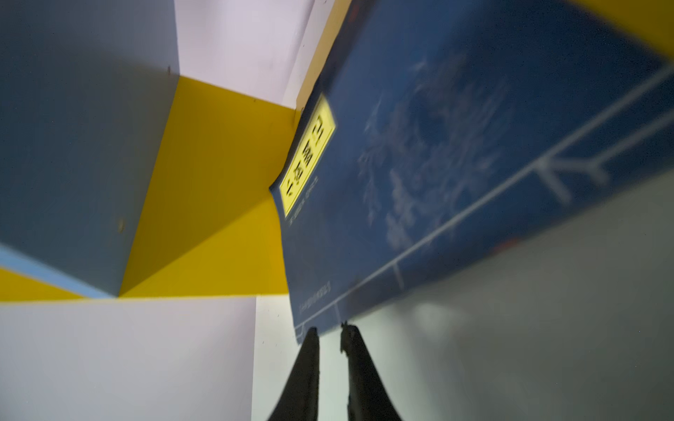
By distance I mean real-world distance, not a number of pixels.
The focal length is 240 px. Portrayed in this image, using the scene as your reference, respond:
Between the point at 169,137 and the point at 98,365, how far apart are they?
0.385 meters

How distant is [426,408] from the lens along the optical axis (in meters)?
0.093

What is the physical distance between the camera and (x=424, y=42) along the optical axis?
74 millimetres

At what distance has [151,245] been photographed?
170 mm

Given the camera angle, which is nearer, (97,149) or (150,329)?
(97,149)

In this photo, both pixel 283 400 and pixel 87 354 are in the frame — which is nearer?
pixel 283 400

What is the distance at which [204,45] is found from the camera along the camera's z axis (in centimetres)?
35.8

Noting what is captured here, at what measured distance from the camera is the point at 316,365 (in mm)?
76

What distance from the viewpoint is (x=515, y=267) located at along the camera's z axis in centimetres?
7.0

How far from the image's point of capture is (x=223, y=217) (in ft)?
0.652

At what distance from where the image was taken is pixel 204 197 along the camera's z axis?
198 millimetres

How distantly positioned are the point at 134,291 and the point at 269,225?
0.102m

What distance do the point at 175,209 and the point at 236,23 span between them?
0.299 metres

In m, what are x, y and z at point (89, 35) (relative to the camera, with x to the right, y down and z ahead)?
(-0.106, -0.070, 0.096)

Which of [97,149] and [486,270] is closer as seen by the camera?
[486,270]

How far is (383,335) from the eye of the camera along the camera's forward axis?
0.118 m

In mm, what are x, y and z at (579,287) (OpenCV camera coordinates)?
(58, 17, 59)

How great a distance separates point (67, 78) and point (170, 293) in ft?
0.423

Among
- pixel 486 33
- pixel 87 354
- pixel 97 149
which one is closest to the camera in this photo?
pixel 486 33

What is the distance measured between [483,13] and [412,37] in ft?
0.074

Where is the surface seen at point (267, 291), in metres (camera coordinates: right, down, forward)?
(-0.057, 0.061, 0.193)

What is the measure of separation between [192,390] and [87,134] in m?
0.437

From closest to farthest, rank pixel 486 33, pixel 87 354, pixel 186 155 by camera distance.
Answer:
pixel 486 33, pixel 186 155, pixel 87 354
